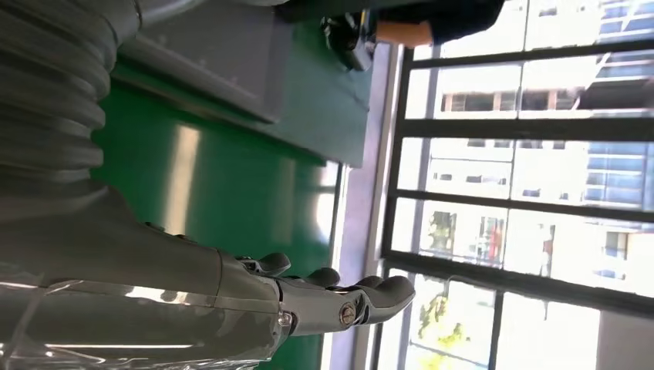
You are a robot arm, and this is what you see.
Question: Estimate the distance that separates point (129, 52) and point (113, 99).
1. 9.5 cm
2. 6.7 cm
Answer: 2

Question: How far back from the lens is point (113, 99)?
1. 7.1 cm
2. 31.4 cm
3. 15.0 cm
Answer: 2

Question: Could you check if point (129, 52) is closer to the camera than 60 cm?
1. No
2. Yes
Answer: 2

